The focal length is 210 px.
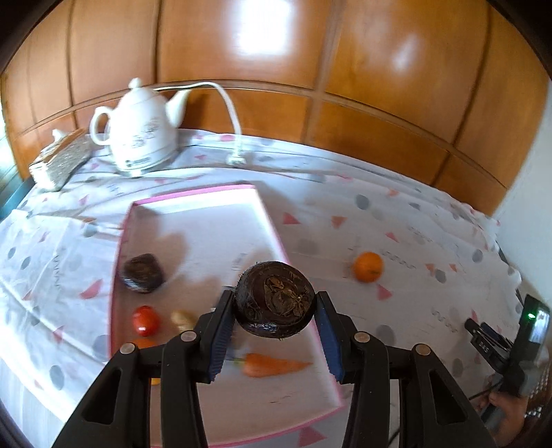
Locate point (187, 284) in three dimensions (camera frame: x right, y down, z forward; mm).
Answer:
(-94, 49, 214)

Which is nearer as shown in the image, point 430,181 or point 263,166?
point 263,166

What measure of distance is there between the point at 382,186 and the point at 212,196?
1.033ft

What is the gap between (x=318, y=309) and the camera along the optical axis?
0.339 feet

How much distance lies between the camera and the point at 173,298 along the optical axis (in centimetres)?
19.9

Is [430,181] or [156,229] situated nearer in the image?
[156,229]

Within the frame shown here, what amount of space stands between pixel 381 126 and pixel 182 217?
0.449 meters

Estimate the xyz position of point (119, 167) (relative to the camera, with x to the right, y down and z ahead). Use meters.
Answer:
(-0.320, -0.150, 0.333)

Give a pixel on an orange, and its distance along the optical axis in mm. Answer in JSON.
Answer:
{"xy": [368, 267], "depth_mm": 238}

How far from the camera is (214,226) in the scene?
0.903ft

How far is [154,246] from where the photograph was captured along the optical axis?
239 mm

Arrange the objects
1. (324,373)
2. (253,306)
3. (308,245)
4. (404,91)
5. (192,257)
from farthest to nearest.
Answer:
(404,91)
(308,245)
(192,257)
(324,373)
(253,306)

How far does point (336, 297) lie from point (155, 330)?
19.9 centimetres

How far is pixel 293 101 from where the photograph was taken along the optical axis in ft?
1.250

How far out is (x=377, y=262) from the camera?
0.240 m

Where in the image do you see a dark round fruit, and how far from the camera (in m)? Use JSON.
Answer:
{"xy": [275, 301], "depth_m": 0.102}

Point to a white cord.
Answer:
[229,107]

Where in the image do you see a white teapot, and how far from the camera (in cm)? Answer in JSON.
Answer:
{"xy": [136, 138], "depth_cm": 29.4}

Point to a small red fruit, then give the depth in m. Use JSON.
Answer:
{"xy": [146, 320], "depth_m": 0.156}

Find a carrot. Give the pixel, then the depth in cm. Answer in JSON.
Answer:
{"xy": [274, 368], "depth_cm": 15.5}

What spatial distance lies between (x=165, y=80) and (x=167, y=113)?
14.1 centimetres

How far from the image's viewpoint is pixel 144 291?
0.596 feet

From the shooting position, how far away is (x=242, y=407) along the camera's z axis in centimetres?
13.9
